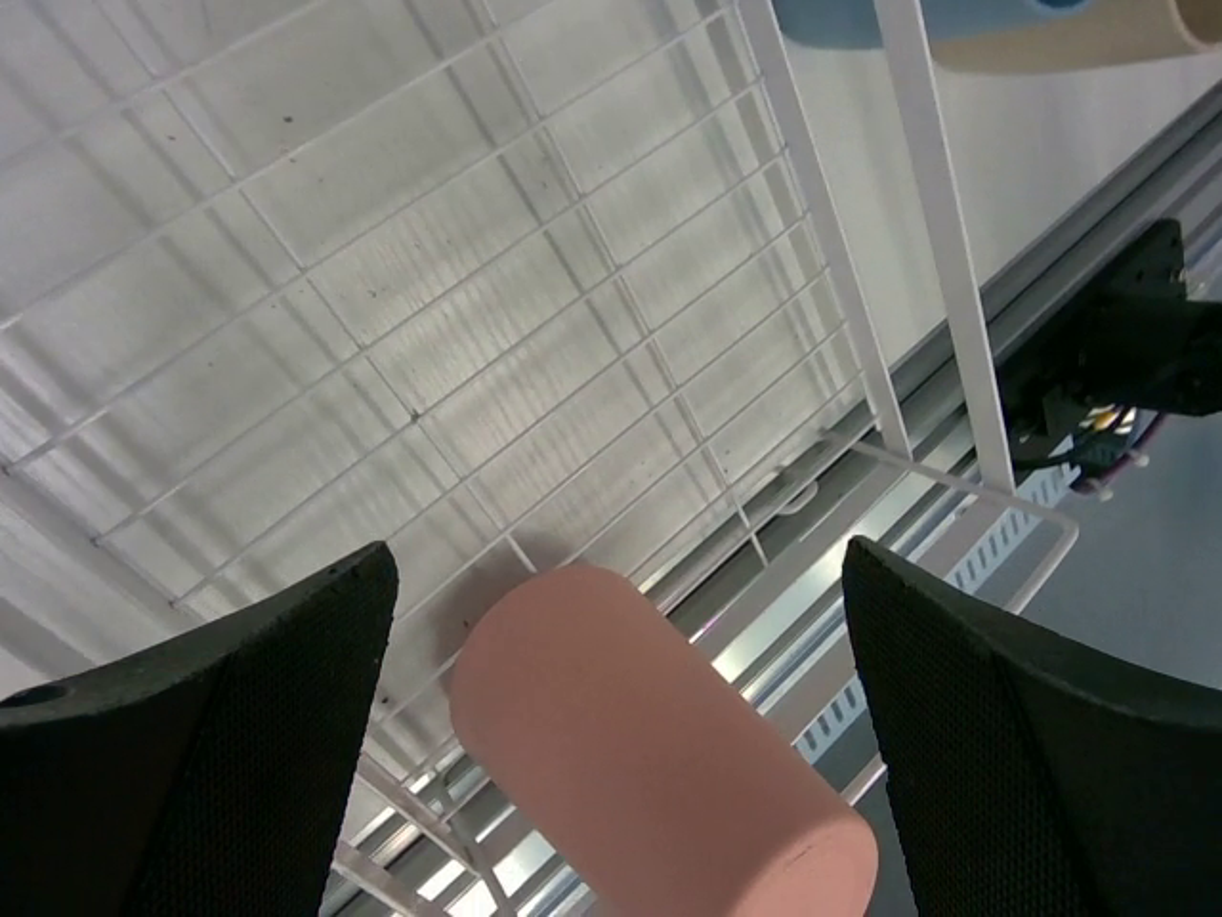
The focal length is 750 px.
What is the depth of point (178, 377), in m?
0.218
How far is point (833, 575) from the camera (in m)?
0.386
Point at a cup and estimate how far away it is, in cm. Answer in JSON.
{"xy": [650, 747], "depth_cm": 21.1}
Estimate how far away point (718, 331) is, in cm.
31.4
